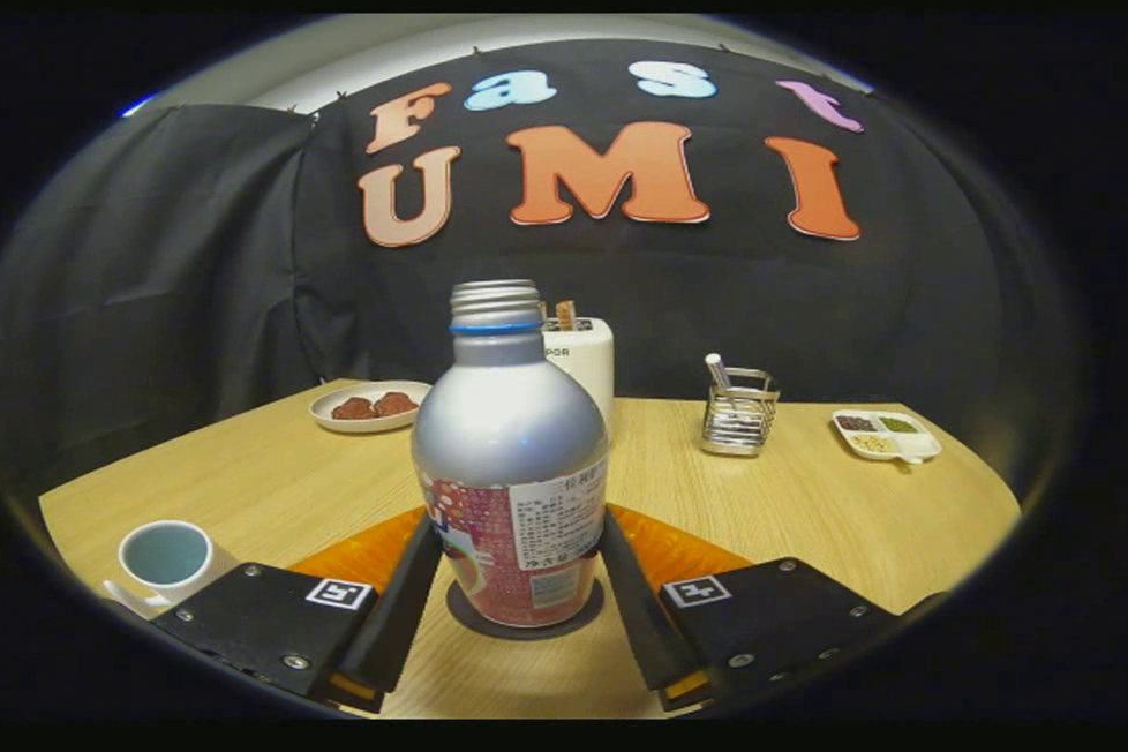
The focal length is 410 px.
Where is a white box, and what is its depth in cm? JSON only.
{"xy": [586, 361], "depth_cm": 33.1}
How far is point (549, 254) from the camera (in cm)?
60.4
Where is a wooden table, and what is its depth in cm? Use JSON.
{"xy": [799, 505], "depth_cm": 22.9}
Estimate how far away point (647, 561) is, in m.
0.099
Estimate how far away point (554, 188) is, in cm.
54.4
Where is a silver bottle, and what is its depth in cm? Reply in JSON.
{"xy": [511, 436], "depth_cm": 9.7}
